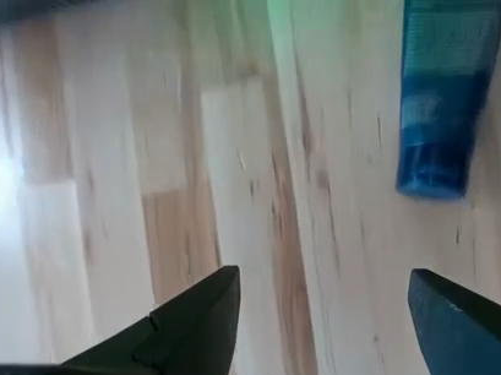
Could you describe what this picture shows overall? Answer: It is a slightly blurry view of a pale wooden surface made of strips with light and brown grain. A shiny blue, elongated object lies towards the upper right, and a dark strip runs along the top left edge. Two dark gripper fingers reach in from the bottom, and there is a faint green tint near the top.
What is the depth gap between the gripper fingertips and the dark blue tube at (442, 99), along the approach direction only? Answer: To be level with the dark blue tube at (442, 99), the gripper must still advance 6.8 cm.
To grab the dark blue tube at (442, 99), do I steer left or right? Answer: From the hand's current position, the dark blue tube at (442, 99) is to the right.
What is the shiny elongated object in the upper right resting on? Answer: a wooden surface
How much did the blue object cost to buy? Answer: The photo doesn't show a price, so I can't tell what it cost.
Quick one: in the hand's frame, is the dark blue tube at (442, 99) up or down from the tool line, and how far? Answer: In the gripper's frame, the dark blue tube at (442, 99) sits relative to its pointing line, up or down, at 4.8 cm up.
